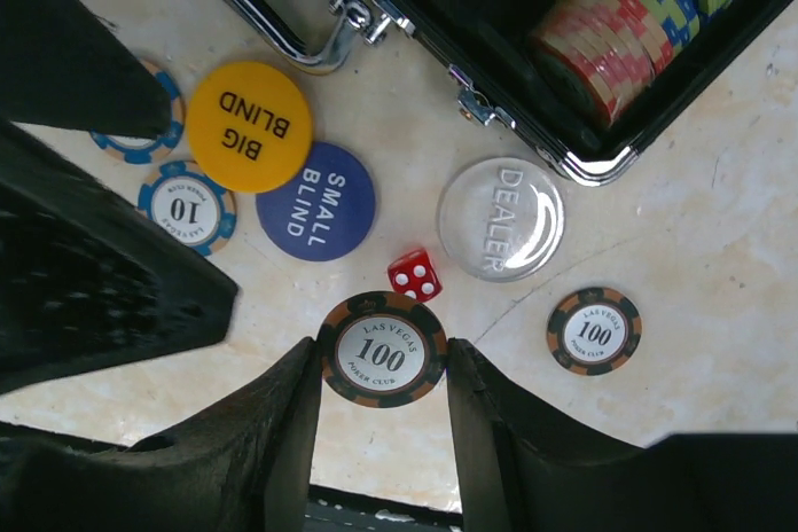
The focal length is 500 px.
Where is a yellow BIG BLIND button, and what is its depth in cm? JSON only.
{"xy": [249, 119], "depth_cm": 18.7}
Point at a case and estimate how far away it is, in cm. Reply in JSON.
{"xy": [472, 31], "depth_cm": 14.6}
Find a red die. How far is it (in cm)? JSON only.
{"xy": [415, 281], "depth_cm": 19.3}
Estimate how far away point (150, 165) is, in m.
0.197
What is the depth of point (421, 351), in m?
0.147
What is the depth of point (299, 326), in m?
0.216
